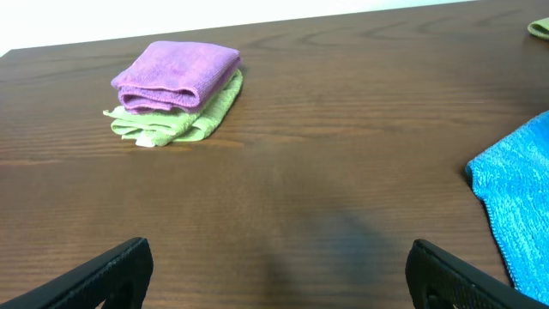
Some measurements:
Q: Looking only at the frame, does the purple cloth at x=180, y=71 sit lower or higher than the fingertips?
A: Higher
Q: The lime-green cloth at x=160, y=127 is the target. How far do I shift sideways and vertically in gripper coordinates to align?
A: 12.9 cm left, 3.7 cm down
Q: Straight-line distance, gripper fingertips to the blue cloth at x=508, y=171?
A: 25.9 cm
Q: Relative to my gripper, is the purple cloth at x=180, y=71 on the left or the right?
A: Left
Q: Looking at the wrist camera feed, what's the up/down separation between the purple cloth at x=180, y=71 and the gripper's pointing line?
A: 1.9 cm up
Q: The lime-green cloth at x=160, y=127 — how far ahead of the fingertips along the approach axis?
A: 22.2 cm
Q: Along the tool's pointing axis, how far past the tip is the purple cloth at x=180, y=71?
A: 25.0 cm
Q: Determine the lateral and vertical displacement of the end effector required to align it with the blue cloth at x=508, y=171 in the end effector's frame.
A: 20.9 cm right, 5.0 cm down
